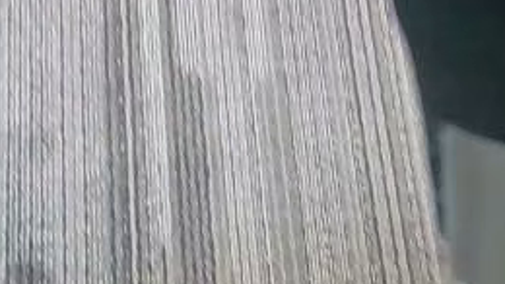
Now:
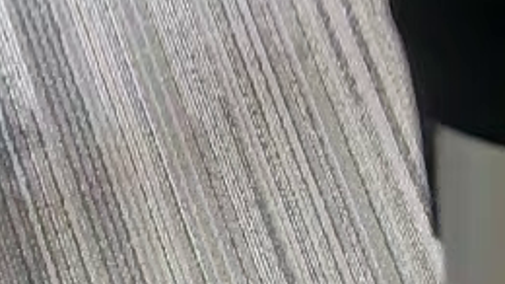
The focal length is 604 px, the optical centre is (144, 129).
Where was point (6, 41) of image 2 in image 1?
[158, 174]
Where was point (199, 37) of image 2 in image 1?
[340, 212]
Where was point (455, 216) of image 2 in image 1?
on the gripper
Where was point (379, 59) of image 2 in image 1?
out of view
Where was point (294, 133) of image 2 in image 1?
out of view
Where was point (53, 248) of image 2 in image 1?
out of view
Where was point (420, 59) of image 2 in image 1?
on the gripper
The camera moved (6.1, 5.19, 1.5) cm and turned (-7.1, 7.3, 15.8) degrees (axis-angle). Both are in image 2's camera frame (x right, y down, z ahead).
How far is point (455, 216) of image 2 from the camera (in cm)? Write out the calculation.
In image 1: it moves with the camera, so can't triangulate
Estimated depth ≈ 8.6 cm
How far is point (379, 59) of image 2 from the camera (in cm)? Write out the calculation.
In image 1: out of view, so can't triangulate
Estimated depth ≈ 57.9 cm
